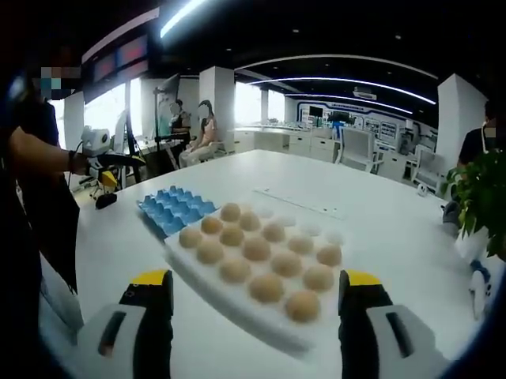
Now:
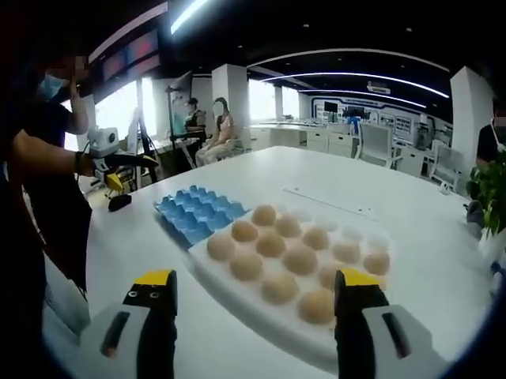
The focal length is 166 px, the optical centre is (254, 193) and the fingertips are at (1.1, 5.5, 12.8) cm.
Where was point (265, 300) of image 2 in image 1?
[225, 285]
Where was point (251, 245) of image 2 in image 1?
[216, 237]
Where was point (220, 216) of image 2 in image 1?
[193, 213]
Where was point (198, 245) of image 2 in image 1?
[172, 237]
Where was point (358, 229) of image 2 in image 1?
[319, 226]
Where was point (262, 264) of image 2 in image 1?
[224, 253]
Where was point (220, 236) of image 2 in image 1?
[191, 228]
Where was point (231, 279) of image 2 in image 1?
[197, 264]
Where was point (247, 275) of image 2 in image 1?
[211, 262]
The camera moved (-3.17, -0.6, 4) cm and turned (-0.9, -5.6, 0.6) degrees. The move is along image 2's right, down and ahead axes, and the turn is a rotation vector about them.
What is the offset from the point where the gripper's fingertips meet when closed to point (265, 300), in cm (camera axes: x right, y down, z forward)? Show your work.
Same point in image 1: (225, 285)
Lens distortion: too large to triangulate
Depth ≈ 15.6 cm
Right of the camera ≈ 1.2 cm
Down from the camera ≈ 11.9 cm
Offset = (right, down, depth) - fingertips = (1.2, 11.9, 15.6) - (1.1, 5.5, 12.8) = (0.1, 6.4, 2.8) cm
Is that point where the fingertips would close? no
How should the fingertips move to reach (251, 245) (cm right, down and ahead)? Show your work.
Same point in image 1: (216, 237)
Lens distortion: too large to triangulate
Depth ≈ 23.9 cm
Right of the camera ≈ -0.4 cm
Down from the camera ≈ 7.9 cm
Offset = (right, down, depth) - fingertips = (-0.4, 7.9, 23.9) - (1.1, 5.5, 12.8) = (-1.5, 2.4, 11.1) cm
Is that point where the fingertips would close? no
